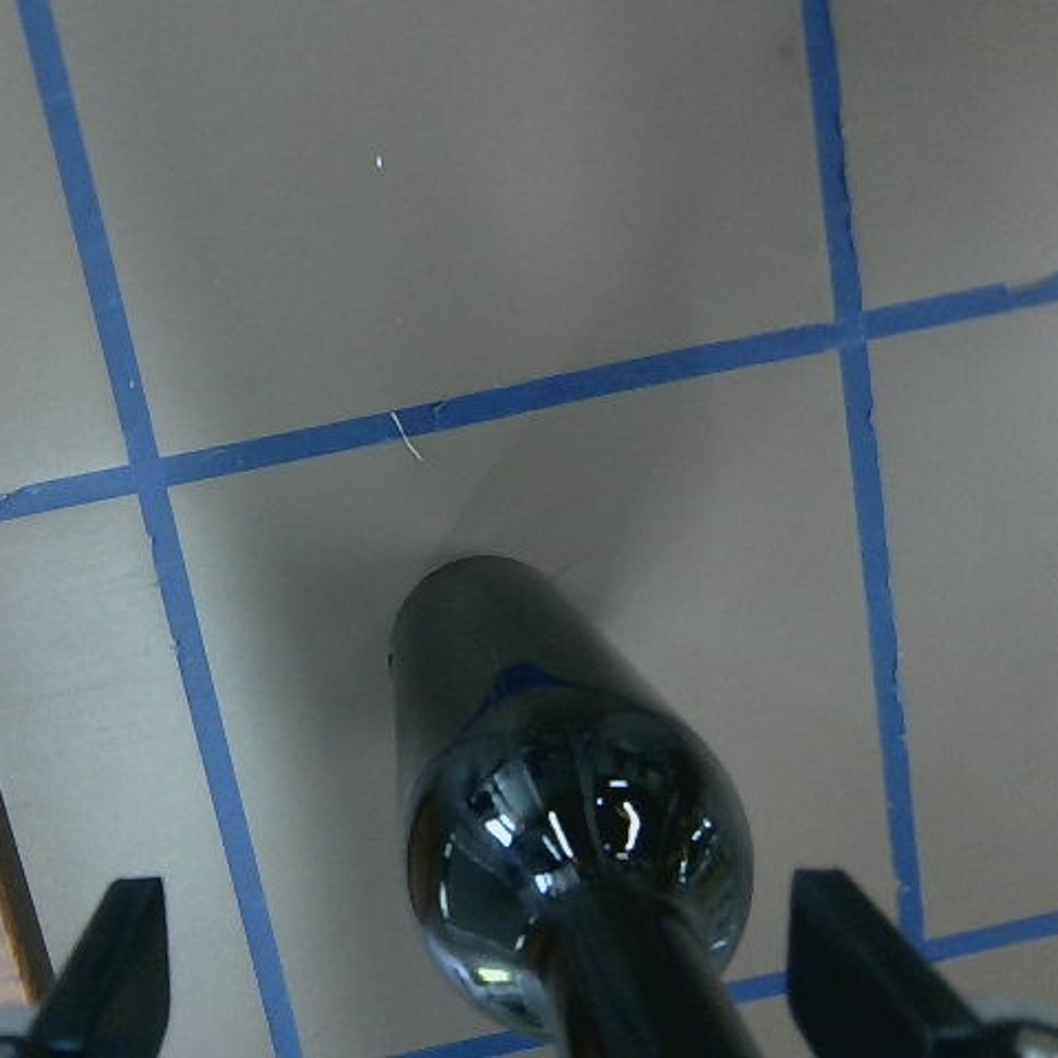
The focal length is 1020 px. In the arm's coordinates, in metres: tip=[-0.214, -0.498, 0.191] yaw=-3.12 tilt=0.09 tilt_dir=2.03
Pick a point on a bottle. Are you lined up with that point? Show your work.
Bottle: pixel (578, 849)
Spot straight below the gripper: (453, 818)
Error right in the image: about 0.020 m
Error up in the image: about 0.000 m
Image right, in the arm's axes = (cos(yaw), sin(yaw)) = (cos(-3.12), sin(-3.12)) = (-1.000, -0.022)
Image up, in the arm's axes = (-sin(yaw), cos(yaw)) = (0.022, -1.000)
Move = error right * image right + error up * image up = 0.020 * (-1.000, -0.022) + 0.000 * (0.022, -1.000) = (-0.020, 0.000) m
New position = tip + move = (-0.214, -0.498) + (-0.020, 0.000) = (-0.234, -0.498) m
Length of the move = sqrt((-0.020)^2 + 0.000^2) = 0.02000 m
Lined up (within 0.02 m)? 0.02000 >= 0.02, so no
